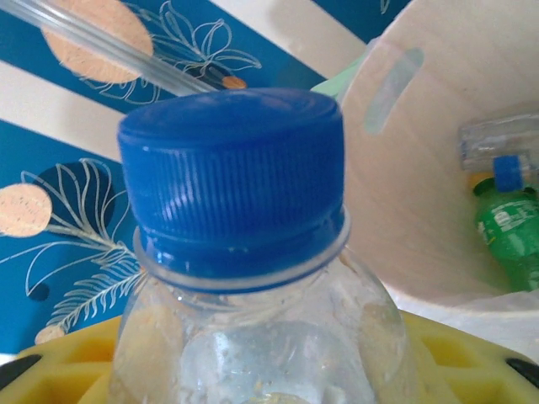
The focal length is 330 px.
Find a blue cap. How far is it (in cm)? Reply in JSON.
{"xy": [508, 172], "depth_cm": 28.4}
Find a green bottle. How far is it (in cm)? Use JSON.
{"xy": [508, 215], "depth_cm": 31.7}
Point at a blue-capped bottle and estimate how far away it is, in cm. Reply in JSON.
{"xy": [253, 307], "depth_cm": 6.7}
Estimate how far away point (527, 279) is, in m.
0.30
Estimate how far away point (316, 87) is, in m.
0.47
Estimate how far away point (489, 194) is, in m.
0.35
